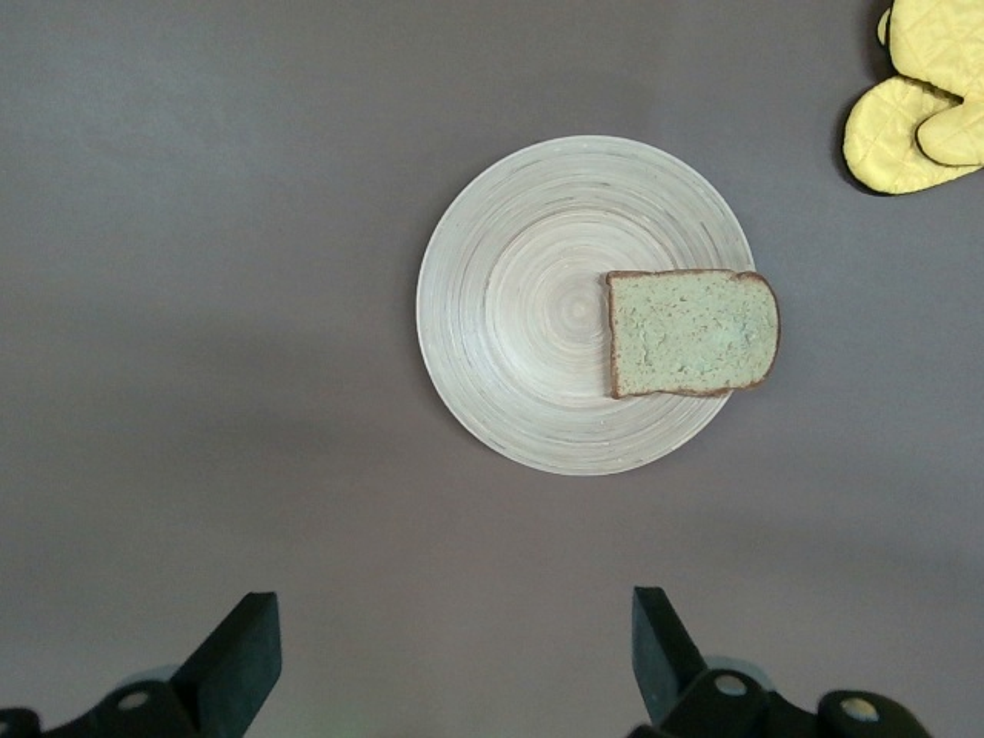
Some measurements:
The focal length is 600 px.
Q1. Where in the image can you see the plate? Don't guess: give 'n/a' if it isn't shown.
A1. (x=514, y=308)

